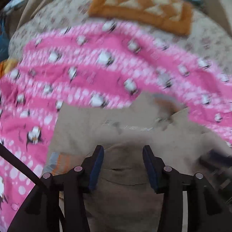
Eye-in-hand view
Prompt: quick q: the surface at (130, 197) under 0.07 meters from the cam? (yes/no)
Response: no

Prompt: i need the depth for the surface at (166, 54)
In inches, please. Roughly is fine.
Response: 11 inches

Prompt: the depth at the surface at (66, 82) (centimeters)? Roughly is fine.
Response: 31 centimeters

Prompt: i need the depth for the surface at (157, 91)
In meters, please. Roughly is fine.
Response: 0.31 meters

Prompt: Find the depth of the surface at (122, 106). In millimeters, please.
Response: 316 millimeters

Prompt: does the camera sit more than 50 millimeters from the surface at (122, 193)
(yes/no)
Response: yes

